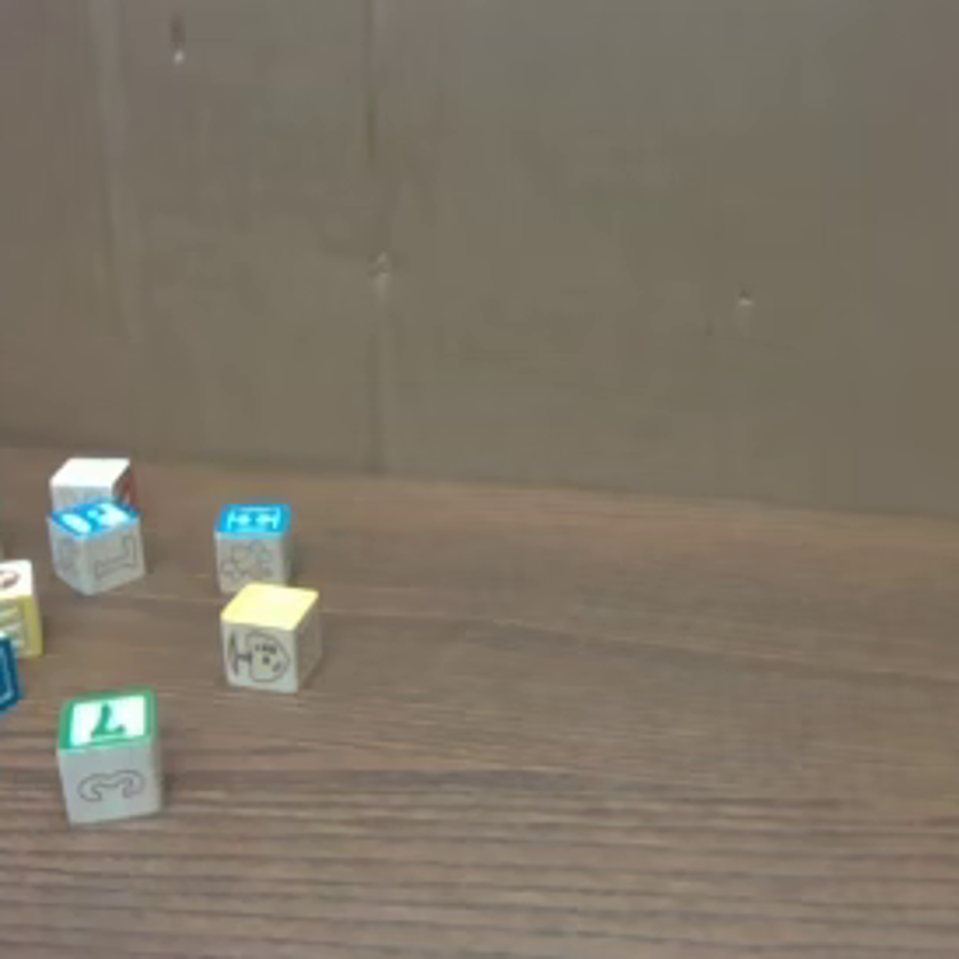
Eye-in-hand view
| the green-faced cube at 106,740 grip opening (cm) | 3.1 |
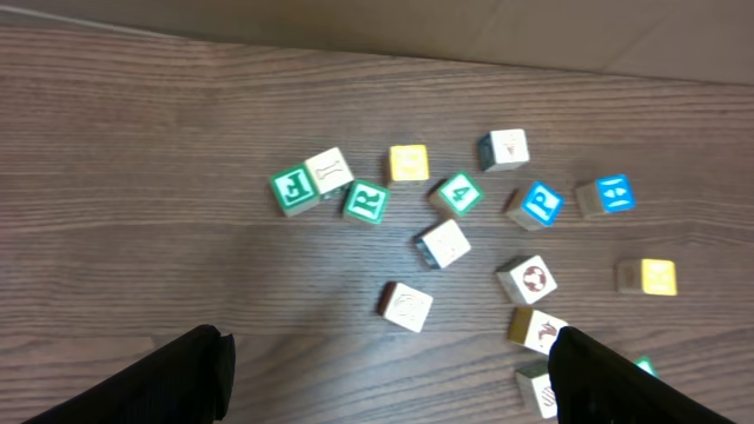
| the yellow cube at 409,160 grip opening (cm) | 3.1 |
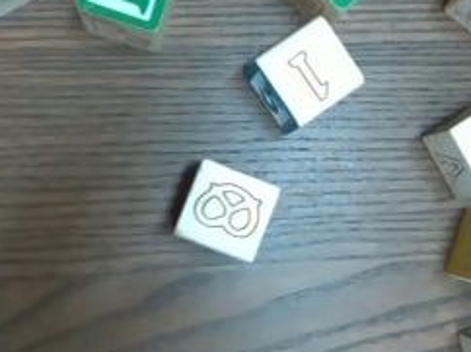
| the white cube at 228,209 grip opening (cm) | 3.0 |
